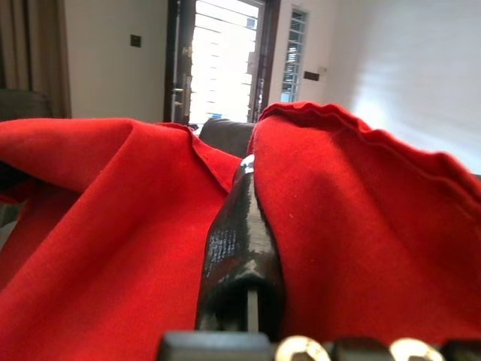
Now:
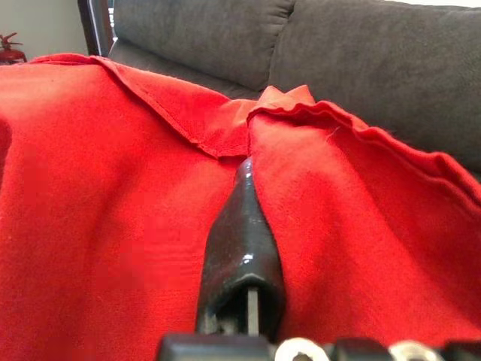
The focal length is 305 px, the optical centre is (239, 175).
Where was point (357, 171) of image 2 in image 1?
moved
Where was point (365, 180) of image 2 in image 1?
moved
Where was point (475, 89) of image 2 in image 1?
out of view
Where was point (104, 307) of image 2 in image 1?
out of view
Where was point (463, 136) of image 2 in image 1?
out of view
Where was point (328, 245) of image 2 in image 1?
moved
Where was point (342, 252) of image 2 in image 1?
moved
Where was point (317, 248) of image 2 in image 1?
moved
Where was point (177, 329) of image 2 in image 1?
out of view
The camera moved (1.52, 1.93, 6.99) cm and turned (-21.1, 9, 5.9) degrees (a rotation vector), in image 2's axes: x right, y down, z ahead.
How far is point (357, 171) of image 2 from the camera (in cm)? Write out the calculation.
Same point in image 1: it moved, so can't triangulate
Estimated depth ≈ 6.2 cm
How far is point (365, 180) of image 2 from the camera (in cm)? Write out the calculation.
Same point in image 1: it moved, so can't triangulate
Estimated depth ≈ 6.1 cm
